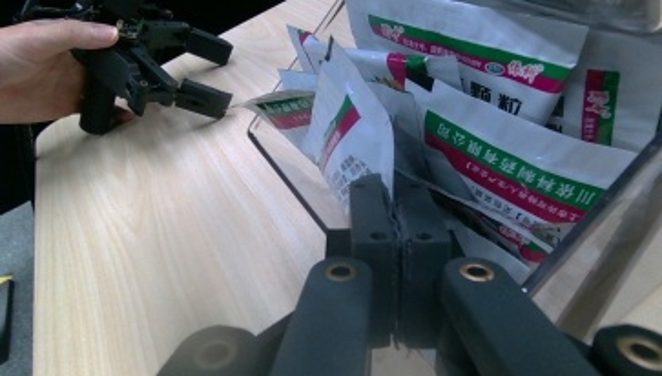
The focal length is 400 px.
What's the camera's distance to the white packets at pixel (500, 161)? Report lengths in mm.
Roughly 102 mm.
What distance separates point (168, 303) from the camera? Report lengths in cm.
Close to 22.2 cm.
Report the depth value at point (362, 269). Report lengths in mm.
71 mm or so.
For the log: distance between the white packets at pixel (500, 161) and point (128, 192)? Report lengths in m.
It comes to 0.281 m.
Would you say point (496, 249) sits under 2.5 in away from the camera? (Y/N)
N
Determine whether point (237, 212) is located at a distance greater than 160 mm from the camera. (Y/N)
Y
